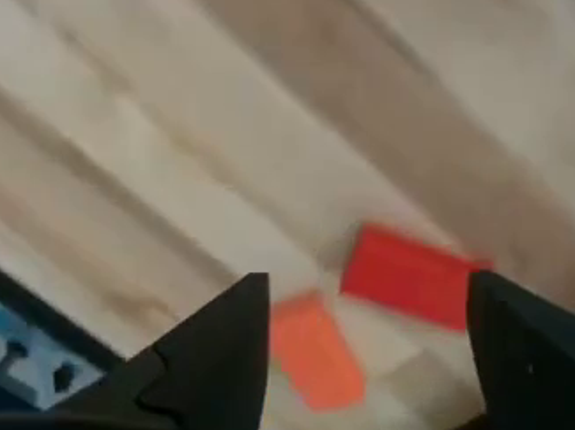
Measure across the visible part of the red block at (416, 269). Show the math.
Physical size ≈ 3.4 cm
Edges: (401, 314), (426, 244)
Size in pixels = sqrt((426 - 401)^2 + (314 - 244)^2) = 74 px
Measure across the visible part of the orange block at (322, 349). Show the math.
Physical size ≈ 3.6 cm
Edges: (284, 371), (344, 337)
Size in pixels = sqrt((344 - 284)^2 + (371 - 337)^2) = 69 px
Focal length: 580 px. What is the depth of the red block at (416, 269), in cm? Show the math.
Depth = focal length * physical size / size in pixels = 580 * 3.4 / 74 = 26.6 cm
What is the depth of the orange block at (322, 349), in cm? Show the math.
Depth = focal length * physical size / size in pixels = 580 * 3.6 / 69 = 30.3 cm
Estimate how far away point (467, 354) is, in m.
0.29
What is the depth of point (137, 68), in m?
0.24
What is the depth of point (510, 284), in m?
0.10
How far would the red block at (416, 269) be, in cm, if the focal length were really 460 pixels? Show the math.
Depth = focal length * physical size / size in pixels = 460 * 3.4 / 74 = 21.1 cm
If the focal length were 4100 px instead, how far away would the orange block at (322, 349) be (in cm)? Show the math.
Depth = focal length * physical size / size in pixels = 4100 * 3.6 / 69 = 213.9 cm
